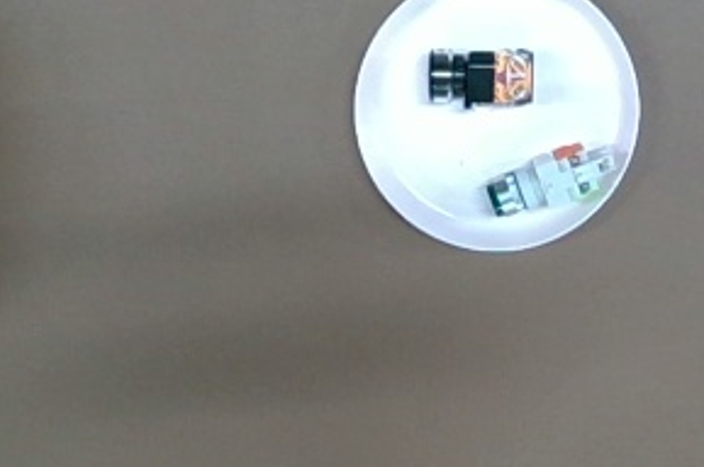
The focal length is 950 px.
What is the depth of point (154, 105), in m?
0.637
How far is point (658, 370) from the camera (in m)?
0.654
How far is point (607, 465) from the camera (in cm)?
66.6
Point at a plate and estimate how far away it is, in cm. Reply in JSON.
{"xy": [432, 156], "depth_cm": 63.1}
